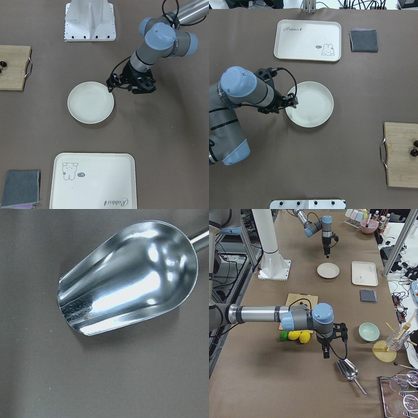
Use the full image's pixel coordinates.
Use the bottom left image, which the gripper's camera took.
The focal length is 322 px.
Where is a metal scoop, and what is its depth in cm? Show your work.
Pixel: (129, 279)
Opposite edges: (156, 221), (183, 301)
Size in the image = √((183 − 156)² + (301 − 221)²) = 84 px
Physical size ≈ 8.6 cm
Distance from the camera = focal length × physical size ÷ size in the image = 322 × 8.6 ÷ 84 = 33.0 cm
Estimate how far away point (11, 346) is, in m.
0.355
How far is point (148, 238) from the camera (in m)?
0.336
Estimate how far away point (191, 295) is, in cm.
36.5
